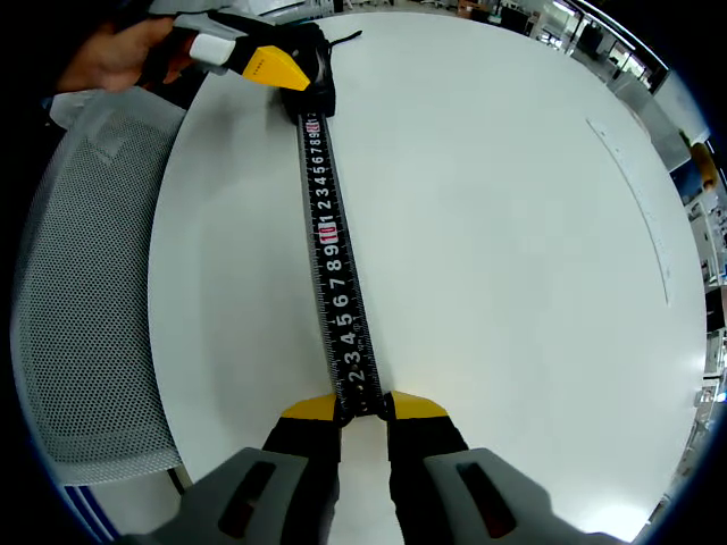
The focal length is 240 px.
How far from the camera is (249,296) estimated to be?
0.143 metres

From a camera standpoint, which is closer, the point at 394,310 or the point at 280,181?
the point at 394,310

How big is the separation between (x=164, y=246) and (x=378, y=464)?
0.239m

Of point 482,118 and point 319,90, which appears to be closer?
point 319,90

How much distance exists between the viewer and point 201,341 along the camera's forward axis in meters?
0.138

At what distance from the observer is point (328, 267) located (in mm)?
128

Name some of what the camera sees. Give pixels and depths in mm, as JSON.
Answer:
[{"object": "blade", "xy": [329, 244], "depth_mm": 131}]

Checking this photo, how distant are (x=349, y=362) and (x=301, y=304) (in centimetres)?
4.8

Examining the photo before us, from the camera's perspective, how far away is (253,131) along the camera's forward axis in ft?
0.579

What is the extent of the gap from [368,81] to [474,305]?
0.785 feet

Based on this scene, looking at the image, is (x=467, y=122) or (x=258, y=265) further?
(x=467, y=122)

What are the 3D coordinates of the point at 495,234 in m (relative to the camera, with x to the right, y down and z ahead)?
(0.089, -0.032, 0.145)

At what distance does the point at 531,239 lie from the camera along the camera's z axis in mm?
144

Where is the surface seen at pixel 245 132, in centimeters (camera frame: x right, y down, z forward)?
(-11.5, -14.3, 17.7)

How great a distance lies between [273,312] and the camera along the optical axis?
5.52 inches

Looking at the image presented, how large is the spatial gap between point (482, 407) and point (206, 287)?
203 millimetres

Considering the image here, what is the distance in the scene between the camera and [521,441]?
114 millimetres

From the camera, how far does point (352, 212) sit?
0.498ft
